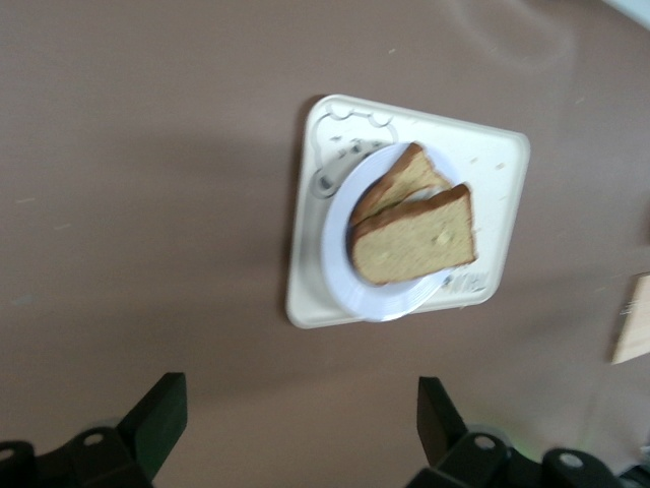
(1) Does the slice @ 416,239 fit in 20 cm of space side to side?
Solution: Yes.
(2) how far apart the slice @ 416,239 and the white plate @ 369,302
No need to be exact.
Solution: The slice @ 416,239 and the white plate @ 369,302 sit about 11 cm from each other.
